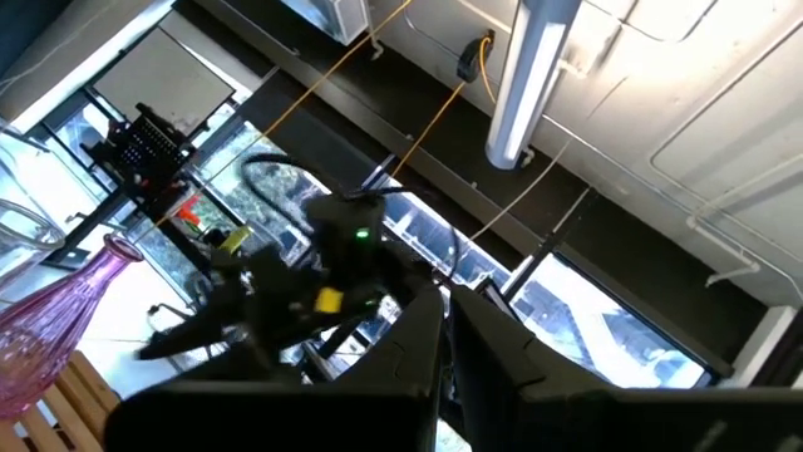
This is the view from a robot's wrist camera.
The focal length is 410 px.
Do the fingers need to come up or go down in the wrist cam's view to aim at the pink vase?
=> down
